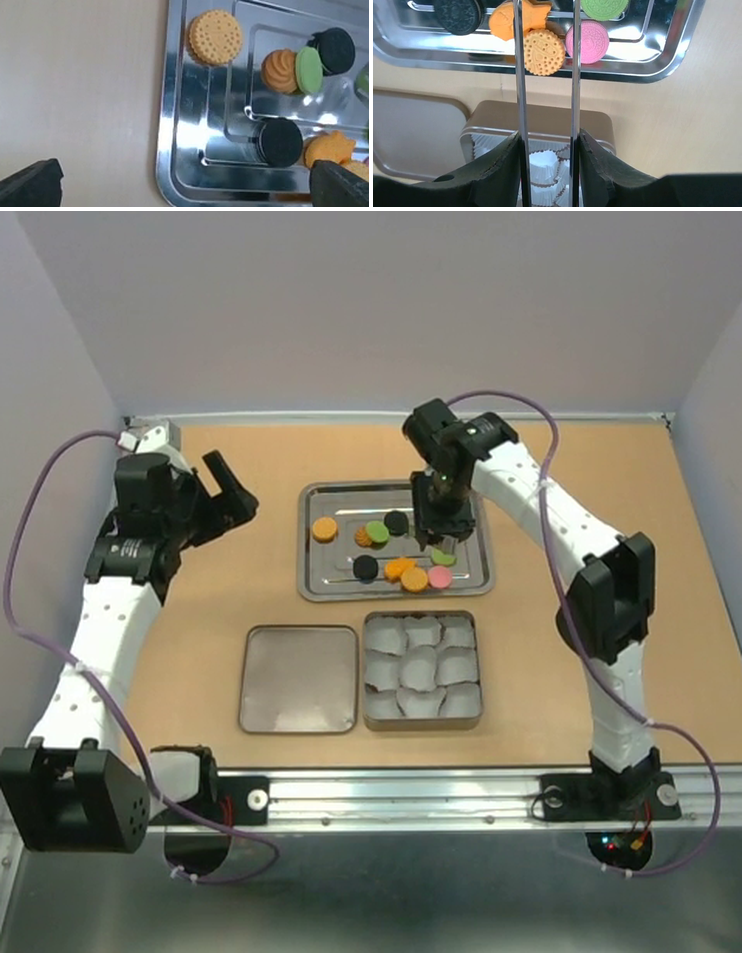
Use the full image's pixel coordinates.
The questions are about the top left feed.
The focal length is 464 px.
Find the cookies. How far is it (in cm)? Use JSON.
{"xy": [213, 37], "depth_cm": 39.5}
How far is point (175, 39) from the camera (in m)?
0.384
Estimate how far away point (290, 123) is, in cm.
42.7
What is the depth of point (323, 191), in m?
0.135
